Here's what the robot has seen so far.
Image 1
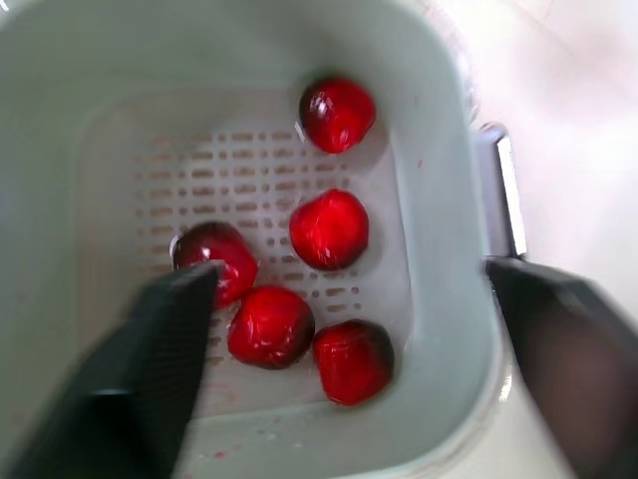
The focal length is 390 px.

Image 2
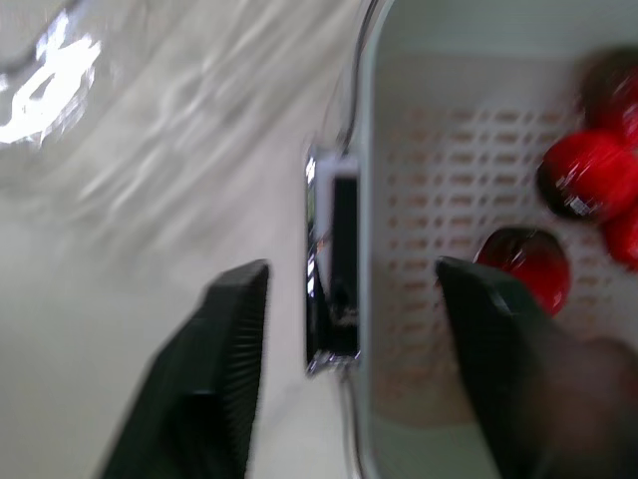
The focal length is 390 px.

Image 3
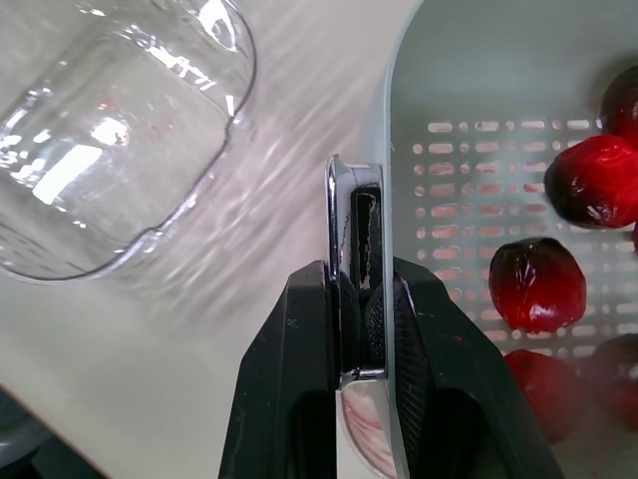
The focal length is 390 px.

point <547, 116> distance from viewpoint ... 14.6 centimetres
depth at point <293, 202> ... 24.2 centimetres
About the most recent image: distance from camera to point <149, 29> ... 24.1 centimetres
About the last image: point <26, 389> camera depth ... 21.6 centimetres
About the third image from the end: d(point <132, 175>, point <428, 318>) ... 14.4 centimetres
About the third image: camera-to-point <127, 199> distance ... 23.3 centimetres
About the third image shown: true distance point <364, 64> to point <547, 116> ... 14.2 centimetres
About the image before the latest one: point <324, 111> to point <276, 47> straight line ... 3.0 centimetres
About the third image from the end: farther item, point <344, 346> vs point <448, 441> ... point <344, 346>
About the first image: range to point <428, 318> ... 16.8 centimetres
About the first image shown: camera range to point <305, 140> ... 18.2 centimetres
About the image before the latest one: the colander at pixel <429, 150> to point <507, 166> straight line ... 3.3 centimetres
